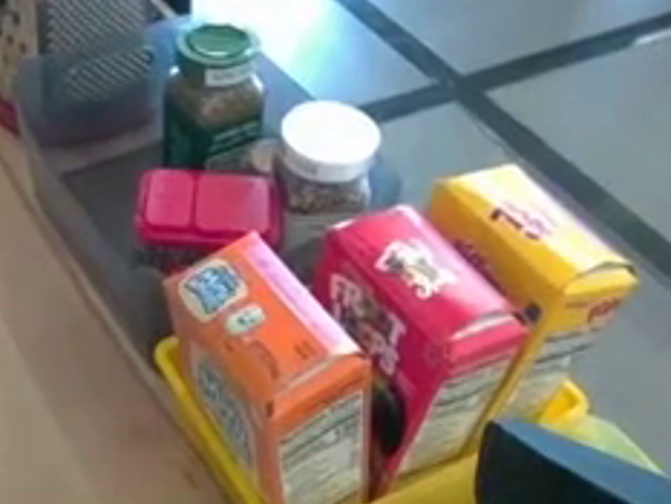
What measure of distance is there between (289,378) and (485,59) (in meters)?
2.11

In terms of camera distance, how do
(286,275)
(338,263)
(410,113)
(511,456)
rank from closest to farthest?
1. (511,456)
2. (286,275)
3. (338,263)
4. (410,113)

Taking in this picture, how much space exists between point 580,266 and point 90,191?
0.977 feet

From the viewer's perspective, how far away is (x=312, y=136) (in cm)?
44.0

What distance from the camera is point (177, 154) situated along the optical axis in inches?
20.42

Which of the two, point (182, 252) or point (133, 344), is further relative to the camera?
point (133, 344)

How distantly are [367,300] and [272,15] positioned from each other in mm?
2093

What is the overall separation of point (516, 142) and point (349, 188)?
1.71 meters

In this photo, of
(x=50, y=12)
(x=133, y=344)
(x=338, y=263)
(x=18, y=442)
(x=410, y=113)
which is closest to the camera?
(x=338, y=263)

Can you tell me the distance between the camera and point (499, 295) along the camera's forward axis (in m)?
0.36

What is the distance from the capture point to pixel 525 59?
2.35 meters

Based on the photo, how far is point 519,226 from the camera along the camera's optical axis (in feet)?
1.26

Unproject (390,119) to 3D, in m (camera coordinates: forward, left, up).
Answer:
(2.115, -0.104, 0.281)

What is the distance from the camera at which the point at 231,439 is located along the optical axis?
0.36m

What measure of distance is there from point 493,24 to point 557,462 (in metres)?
2.43

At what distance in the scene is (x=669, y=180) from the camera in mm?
2079

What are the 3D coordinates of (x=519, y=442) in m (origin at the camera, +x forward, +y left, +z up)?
(0.109, -0.019, -0.021)

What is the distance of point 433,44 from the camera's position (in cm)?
235.2

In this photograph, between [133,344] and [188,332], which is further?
[133,344]

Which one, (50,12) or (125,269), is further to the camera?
(50,12)

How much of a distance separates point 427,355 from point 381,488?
0.07 meters

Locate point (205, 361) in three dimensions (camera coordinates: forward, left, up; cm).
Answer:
(34.4, 4.8, -4.0)

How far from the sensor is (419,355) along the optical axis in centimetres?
35.3
